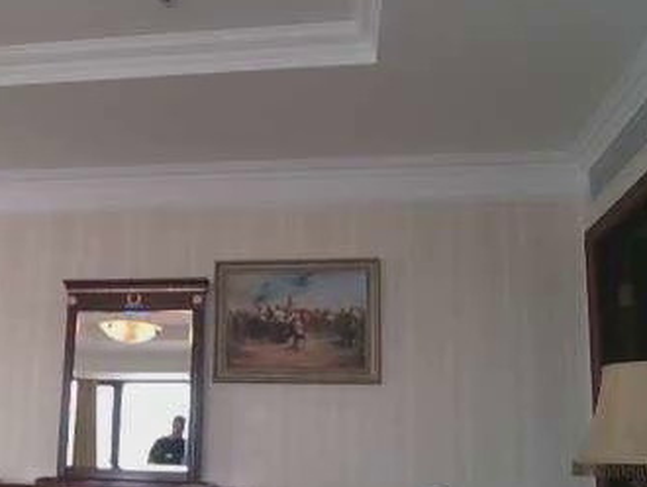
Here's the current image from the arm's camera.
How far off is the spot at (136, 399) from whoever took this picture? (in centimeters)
353.6 centimeters
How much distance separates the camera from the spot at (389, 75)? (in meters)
3.080 meters
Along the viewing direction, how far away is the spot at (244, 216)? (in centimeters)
381.0 centimeters
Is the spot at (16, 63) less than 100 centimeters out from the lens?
nope
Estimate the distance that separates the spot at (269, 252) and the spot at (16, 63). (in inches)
56.6 inches
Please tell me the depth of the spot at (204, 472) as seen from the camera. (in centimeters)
345.9 centimeters
